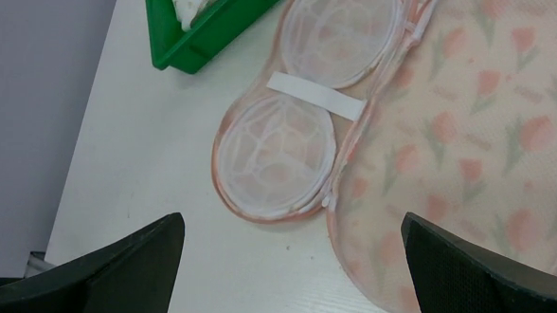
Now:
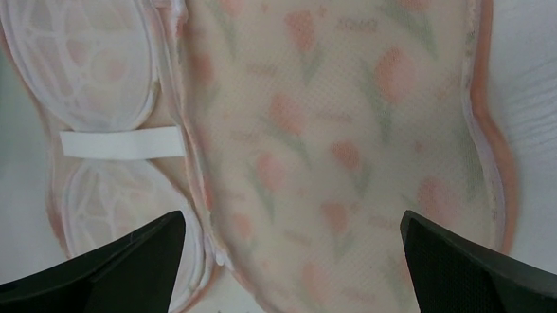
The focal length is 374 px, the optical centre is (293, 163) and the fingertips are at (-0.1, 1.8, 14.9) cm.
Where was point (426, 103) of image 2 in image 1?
[550, 158]
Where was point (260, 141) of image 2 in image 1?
[413, 135]
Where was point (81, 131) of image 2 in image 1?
[293, 75]
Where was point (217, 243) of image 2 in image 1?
[334, 188]
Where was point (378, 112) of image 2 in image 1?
[511, 151]
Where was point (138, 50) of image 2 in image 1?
[370, 48]
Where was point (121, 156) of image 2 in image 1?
[311, 100]
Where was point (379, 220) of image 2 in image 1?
[468, 224]
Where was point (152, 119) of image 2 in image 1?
[348, 89]
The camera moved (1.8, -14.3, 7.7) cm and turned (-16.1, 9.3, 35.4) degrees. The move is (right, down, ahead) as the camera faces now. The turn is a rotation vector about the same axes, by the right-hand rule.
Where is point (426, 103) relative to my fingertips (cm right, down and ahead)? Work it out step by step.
Same point in image 1: (550, 158)
Lens distortion: small
With the camera's turn undone = (550, 158) rotated by (16.1, -9.3, -35.4) degrees = (411, -74)
Parallax in y = -74 − 103 = -177 px
Pixels from centre = -74 − 163 = -237 px
Depth = (focal length × move down − pixels from centre × move ahead) ÷ parallax = (374 × (-14.3) − (-237) × 7.7) ÷ (-177) = (-5348.2 − (-1824.9)) ÷ (-177) = -3523.3 ÷ (-177) = 19.9 cm
Right of the camera = (x − centre x) × depth ÷ focal length = (426 − 293) × 19.9 ÷ 374 = 7.1 cm
Down from the camera = (y − centre y) × depth ÷ focal length = (103 − 163) × 19.9 ÷ 374 = -3.2 cm
From the fingertips = (right, down, depth) − fingertips = (7.1, -3.2, 19.9) − (-0.1, 1.8, 14.9) = (7.2, -5.0, 5.0) cm
Between the fingers? no
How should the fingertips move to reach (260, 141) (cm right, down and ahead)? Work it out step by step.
Same point in image 1: (413, 135)
Lens distortion: small
With the camera's turn undone = (413, 135) rotated by (16.1, -9.3, -35.4) degrees = (287, -18)
Parallax in y = -18 − 141 = -159 px
Pixels from centre = -18 − 163 = -181 px
Depth = (focal length × move down − pixels from centre × move ahead) ÷ parallax = (374 × (-14.3) − (-181) × 7.7) ÷ (-159) = (-5348.2 − (-1393.7)) ÷ (-159) = -3954.5 ÷ (-159) = 24.9 cm
Right of the camera = (x − centre x) × depth ÷ focal length = (260 − 293) × 24.9 ÷ 374 = -2.2 cm
Down from the camera = (y − centre y) × depth ÷ focal length = (141 − 163) × 24.9 ÷ 374 = -1.5 cm
From the fingertips = (right, down, depth) − fingertips = (-2.2, -1.5, 24.9) − (-0.1, 1.8, 14.9) = (-2.1, -3.3, 10.0) cm
Between the fingers? no
